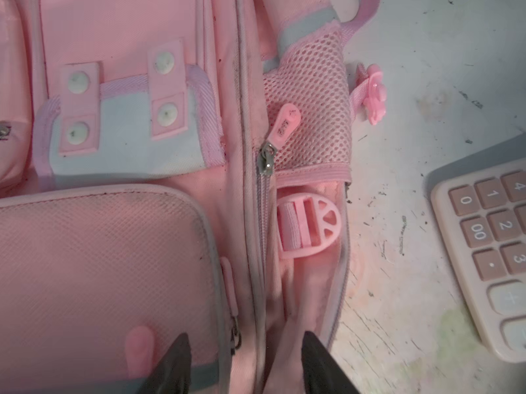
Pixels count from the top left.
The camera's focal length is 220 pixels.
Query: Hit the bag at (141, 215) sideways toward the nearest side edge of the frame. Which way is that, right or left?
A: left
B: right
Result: A
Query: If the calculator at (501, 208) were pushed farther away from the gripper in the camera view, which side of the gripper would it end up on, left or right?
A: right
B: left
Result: A
